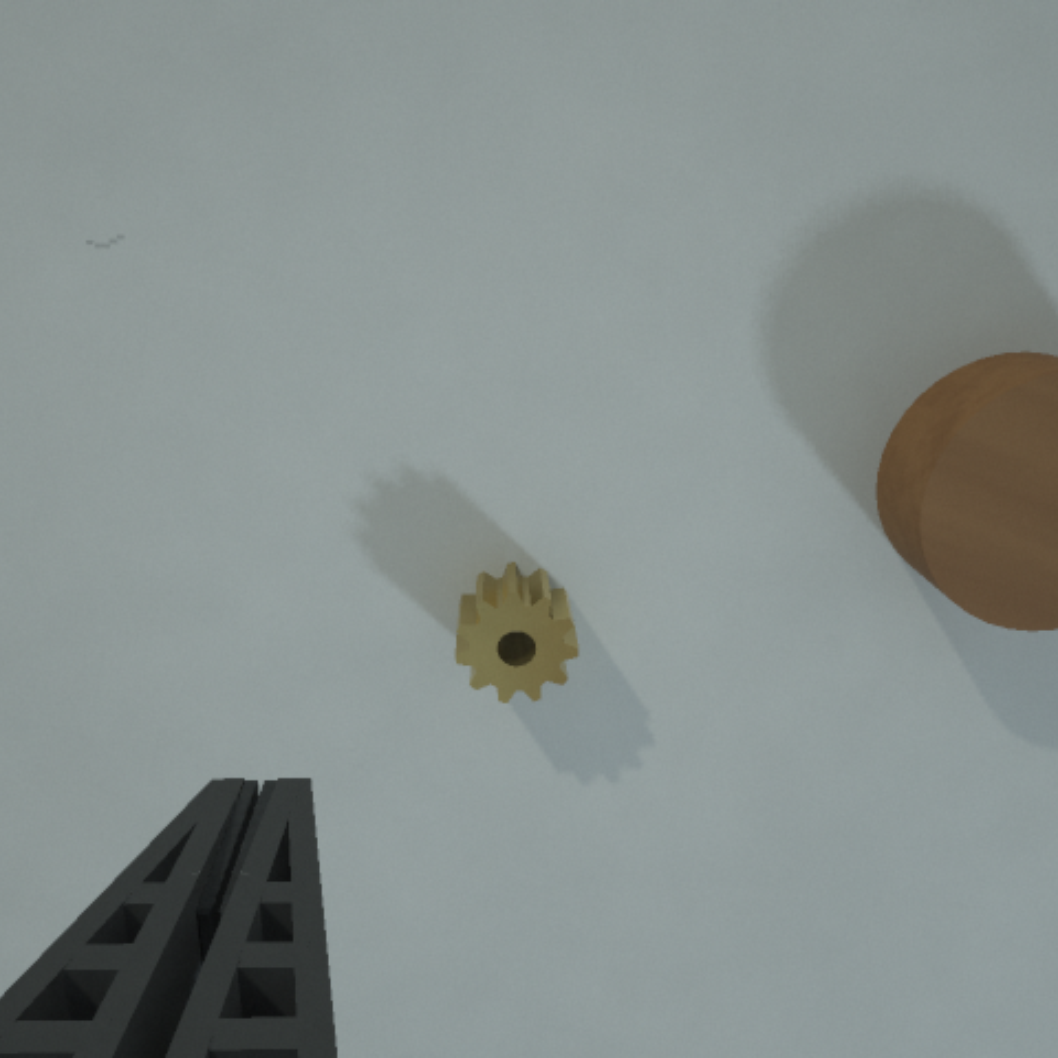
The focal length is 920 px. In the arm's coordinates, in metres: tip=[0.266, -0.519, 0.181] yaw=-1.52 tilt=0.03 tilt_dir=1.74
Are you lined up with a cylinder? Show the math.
Cylinder: at (1037, 488)
Going straight down, the gripper lands at: (357, 561)
Error right in the image ≈ 0.131 m
Error up in the image ≈ 0.024 m
Image right, in the arm's axes = (cos(yaw), sin(yaw)) = (cos(-1.52), sin(-1.52)) = (0.051, -0.999)
Image up, in the arm's axes = (-sin(yaw), cos(yaw)) = (0.999, 0.051)
Move = error right × image right + error up × image up = 0.131 × (0.051, -0.999) + 0.024 × (0.999, 0.051) = (0.031, -0.130) m
Target = tip + move = (0.266, -0.519) + (0.031, -0.130) = (0.297, -0.649) m
Distance to move = √(0.031² + (-0.130)²) = 0.134 m
Lined up (within 0.02 m)? 0.134 ≥ 0.02, so no
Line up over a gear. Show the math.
Gear: at (516, 651)
Going straight down, the gripper lands at: (357, 561)
Error right in the image ≈ 0.035 m
Error up in the image ≈ -0.016 m
Image right, in the arm's axes = (cos(yaw), sin(yaw)) = (cos(-1.52), sin(-1.52)) = (0.051, -0.999)
Image up, in the arm's axes = (-sin(yaw), cos(yaw)) = (0.999, 0.051)
Move = error right × image right + error up × image up = 0.035 × (0.051, -0.999) + (-0.016) × (0.999, 0.051) = (-0.014, -0.036) m
Target = tip + move = (0.266, -0.519) + (-0.014, -0.036) = (0.252, -0.555) m
Distance to move = √((-0.014)² + (-0.036)²) = 0.039 m
Lined up before the move (within 0.02 m)? 0.039 ≥ 0.02, so no
